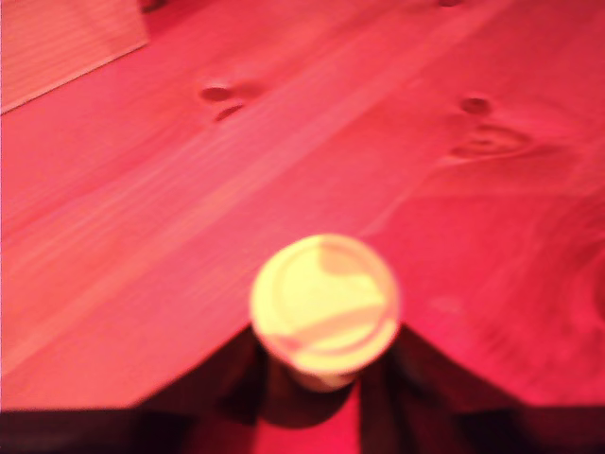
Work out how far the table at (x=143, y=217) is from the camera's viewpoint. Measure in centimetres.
17.0 centimetres.

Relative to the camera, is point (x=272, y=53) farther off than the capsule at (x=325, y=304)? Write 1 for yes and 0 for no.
1

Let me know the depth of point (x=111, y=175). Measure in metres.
0.184 metres.

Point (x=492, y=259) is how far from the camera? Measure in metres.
0.156 metres.

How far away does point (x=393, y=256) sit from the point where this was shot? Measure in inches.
6.2 inches.

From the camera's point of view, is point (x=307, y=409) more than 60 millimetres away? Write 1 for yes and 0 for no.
1

